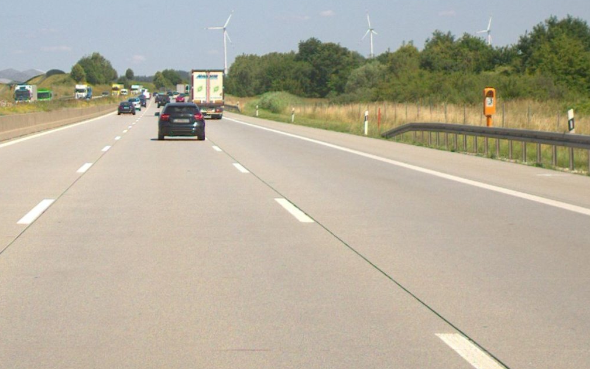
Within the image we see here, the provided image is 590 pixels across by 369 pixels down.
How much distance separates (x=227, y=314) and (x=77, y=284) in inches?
95.4

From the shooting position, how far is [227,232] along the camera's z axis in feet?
73.5

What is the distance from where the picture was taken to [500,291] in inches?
625

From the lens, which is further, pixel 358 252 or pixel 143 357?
pixel 358 252

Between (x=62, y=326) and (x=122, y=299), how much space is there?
1648mm

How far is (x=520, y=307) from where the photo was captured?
48.6 feet

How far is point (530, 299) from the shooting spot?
602 inches

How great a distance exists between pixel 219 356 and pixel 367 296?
381 centimetres

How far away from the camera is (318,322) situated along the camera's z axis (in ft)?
44.5

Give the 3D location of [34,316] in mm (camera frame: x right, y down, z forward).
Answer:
(-1791, 900, 13740)

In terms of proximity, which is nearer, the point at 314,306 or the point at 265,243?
the point at 314,306

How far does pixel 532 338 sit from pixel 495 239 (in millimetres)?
8761

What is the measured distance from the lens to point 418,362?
38.2ft

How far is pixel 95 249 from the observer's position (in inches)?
778

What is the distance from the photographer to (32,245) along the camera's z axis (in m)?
19.9

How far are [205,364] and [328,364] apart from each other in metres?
0.70

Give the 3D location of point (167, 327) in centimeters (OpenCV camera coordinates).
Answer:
(-84, 93, 1321)

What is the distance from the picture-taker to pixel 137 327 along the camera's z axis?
526 inches

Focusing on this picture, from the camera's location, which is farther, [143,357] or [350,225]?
[350,225]

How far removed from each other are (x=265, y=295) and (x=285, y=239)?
5902 mm

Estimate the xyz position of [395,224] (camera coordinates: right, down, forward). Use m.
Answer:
(1.20, 0.48, 24.14)

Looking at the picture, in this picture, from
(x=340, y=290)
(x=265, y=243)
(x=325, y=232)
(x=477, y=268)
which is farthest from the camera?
(x=325, y=232)

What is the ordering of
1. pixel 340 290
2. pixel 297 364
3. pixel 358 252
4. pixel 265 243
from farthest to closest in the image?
pixel 265 243 > pixel 358 252 > pixel 340 290 > pixel 297 364
